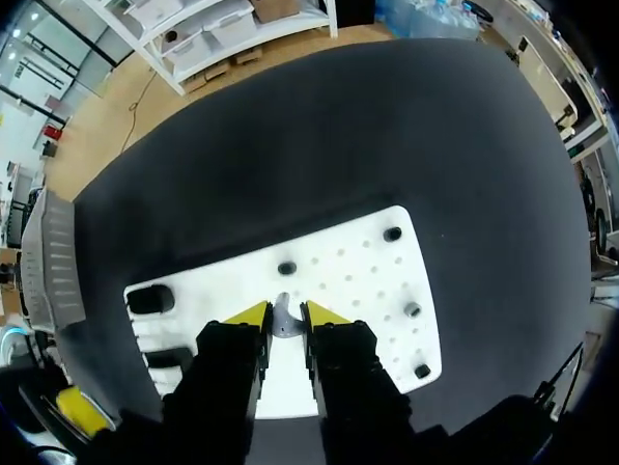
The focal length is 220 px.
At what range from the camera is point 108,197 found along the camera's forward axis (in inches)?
8.05

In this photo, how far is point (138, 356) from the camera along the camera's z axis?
0.577ft

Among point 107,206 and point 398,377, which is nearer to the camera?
point 398,377

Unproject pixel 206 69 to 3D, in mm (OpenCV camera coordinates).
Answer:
(-683, -1115, 1064)

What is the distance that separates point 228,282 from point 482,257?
0.223 m

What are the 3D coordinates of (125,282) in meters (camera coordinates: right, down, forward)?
(-0.215, 0.063, 0.187)

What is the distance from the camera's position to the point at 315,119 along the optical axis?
0.180m

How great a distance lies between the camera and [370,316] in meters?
0.152

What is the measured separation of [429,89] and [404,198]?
0.442ft

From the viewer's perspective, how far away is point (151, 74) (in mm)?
1244

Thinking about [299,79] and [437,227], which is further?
[299,79]

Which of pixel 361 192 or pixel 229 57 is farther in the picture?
pixel 229 57

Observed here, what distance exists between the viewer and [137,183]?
198 mm

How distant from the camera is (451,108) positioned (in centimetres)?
16.7

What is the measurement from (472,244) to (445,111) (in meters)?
0.134

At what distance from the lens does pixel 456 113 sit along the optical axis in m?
0.166

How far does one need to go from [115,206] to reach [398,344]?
13.67 inches
